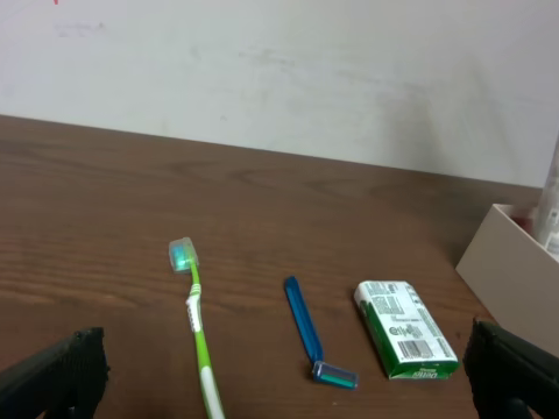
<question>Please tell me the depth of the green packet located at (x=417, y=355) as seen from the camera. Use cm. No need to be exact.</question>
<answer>28 centimetres</answer>
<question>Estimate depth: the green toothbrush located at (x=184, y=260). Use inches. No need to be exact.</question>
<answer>14 inches</answer>
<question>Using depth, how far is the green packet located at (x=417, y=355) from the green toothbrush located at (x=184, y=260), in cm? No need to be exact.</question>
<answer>21 centimetres</answer>
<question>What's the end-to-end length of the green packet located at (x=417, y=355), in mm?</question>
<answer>84 millimetres</answer>
